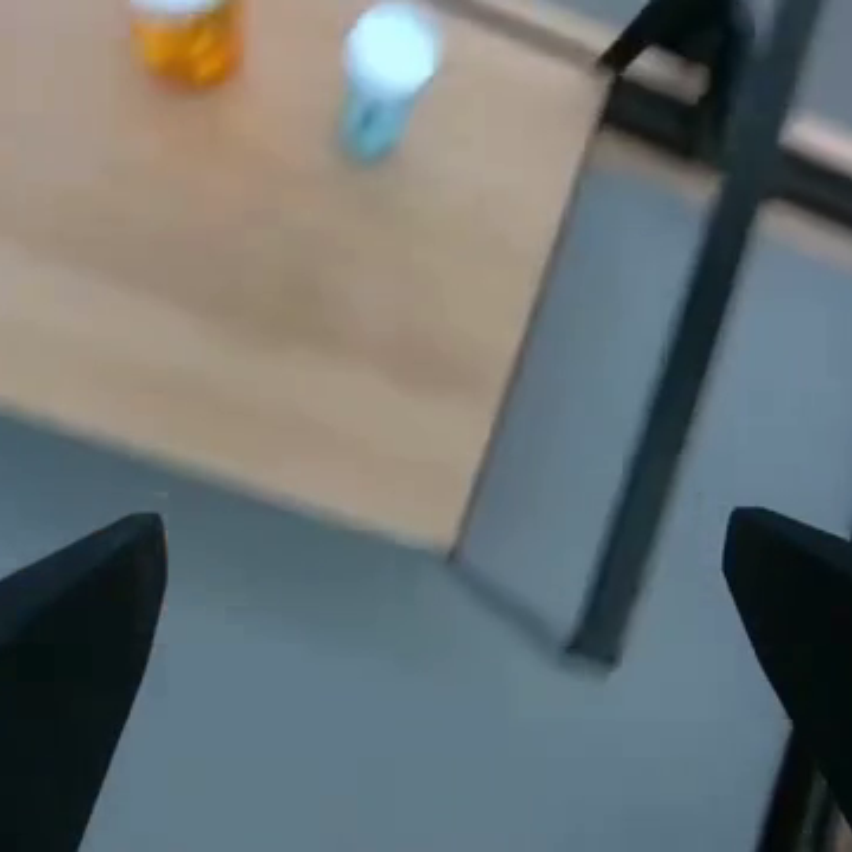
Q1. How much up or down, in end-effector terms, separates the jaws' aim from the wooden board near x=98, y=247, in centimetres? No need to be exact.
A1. 2 centimetres up

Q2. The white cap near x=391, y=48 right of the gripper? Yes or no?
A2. no

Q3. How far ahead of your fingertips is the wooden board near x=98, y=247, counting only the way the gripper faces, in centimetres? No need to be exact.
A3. 18 centimetres

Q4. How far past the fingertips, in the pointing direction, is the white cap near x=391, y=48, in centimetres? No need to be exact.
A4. 15 centimetres

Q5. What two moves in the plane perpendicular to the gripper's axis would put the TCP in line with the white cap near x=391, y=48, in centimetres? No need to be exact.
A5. 1 centimetre left, 8 centimetres up

